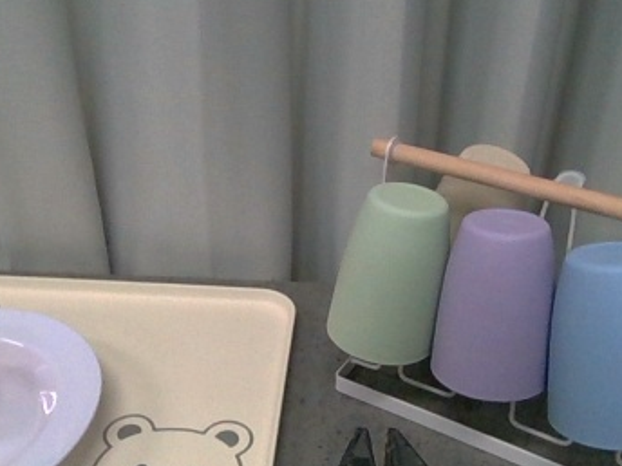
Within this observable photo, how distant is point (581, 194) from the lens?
452 millimetres

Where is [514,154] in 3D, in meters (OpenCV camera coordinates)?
(0.176, -0.067, 0.631)

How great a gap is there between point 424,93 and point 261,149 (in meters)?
0.147

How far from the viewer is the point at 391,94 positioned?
0.604 meters

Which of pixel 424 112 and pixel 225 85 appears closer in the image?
pixel 225 85

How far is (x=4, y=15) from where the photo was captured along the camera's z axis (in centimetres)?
56.1

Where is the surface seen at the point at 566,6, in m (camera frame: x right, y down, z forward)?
(0.205, -0.181, 0.591)

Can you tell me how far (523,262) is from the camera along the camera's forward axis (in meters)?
0.427

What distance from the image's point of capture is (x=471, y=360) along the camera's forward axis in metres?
0.447

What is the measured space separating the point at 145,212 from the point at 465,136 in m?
0.297

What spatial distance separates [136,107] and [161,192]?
0.078 meters

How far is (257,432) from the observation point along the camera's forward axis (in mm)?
499

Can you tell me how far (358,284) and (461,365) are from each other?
0.085m

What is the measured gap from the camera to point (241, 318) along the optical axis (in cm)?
62.8

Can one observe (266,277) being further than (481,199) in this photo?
Yes

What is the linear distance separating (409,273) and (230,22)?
0.826 feet

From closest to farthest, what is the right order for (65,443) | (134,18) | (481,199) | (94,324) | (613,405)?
(613,405) → (65,443) → (481,199) → (134,18) → (94,324)

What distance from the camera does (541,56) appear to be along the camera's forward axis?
0.596 m

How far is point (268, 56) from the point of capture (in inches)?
23.43

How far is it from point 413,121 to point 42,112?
0.312 metres

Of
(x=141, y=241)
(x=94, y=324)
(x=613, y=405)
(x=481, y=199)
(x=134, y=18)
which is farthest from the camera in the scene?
(x=141, y=241)

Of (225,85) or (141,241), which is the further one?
(141,241)

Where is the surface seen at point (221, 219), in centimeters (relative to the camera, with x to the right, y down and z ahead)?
(-8.1, -1.2, 65.4)
